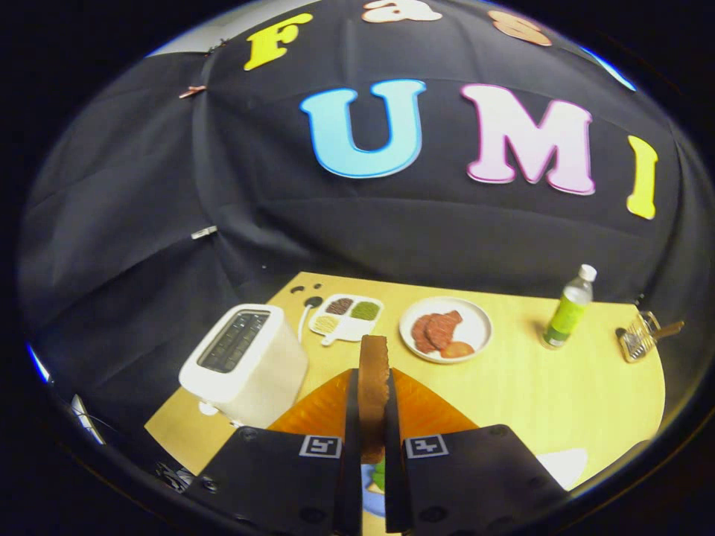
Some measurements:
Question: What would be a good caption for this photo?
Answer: A gripper holds a slice of bread over a table set with food and a white toaster.

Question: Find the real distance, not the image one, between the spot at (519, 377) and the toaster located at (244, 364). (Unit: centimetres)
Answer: 48 cm

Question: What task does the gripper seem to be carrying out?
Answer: Handling a slice of bread

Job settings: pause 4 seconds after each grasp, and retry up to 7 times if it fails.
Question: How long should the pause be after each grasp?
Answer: The pause should be 4 seconds after each grasp.

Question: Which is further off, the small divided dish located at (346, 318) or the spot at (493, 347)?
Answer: the small divided dish located at (346, 318)

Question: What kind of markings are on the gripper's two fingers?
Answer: Black-and-white square tags

